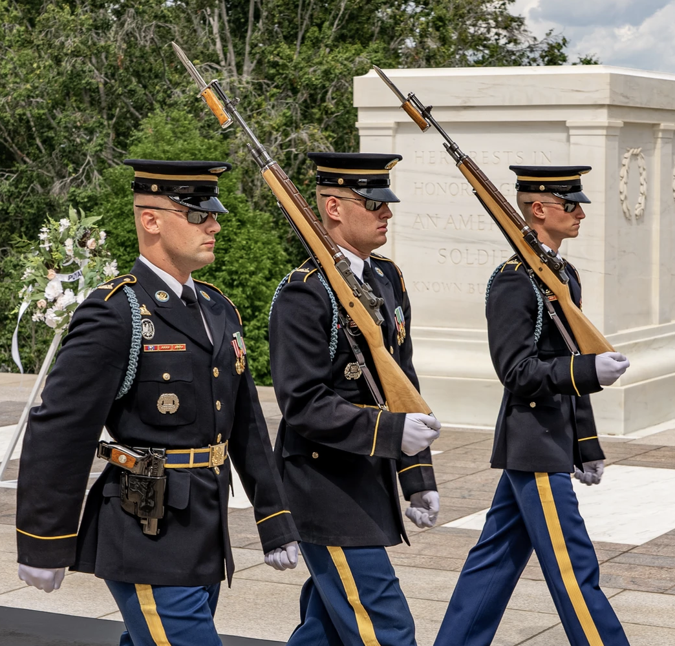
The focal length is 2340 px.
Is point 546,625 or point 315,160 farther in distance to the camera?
point 546,625

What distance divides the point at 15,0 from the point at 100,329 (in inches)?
1939

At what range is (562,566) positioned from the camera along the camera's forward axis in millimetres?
7317

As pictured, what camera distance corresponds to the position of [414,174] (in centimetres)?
1856

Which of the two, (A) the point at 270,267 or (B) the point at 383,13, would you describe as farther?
(B) the point at 383,13

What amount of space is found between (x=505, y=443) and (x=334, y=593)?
5.90 feet

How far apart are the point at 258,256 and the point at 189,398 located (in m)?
34.0

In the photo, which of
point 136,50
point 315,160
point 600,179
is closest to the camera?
point 315,160

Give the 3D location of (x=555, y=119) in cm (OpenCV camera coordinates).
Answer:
(163, -153, 1756)

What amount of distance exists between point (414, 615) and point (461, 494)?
14.0ft

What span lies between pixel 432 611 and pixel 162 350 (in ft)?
12.4

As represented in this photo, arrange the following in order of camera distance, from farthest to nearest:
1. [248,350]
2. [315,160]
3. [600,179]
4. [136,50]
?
[136,50], [248,350], [600,179], [315,160]

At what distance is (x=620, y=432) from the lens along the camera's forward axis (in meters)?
17.2

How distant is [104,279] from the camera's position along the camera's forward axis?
13.3 m

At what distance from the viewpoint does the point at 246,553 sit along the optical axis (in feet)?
36.3

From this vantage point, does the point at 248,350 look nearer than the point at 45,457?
No

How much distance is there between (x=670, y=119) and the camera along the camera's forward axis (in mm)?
19194

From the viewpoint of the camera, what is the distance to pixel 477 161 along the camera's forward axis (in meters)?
18.2

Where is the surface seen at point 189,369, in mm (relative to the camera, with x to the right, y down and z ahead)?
(-365, 115, 5762)

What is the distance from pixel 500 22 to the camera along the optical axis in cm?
4953

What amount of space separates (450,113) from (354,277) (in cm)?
1172

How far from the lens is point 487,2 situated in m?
49.8

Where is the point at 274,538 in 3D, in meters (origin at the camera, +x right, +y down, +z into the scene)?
(-0.16, 0.55, 6.02)
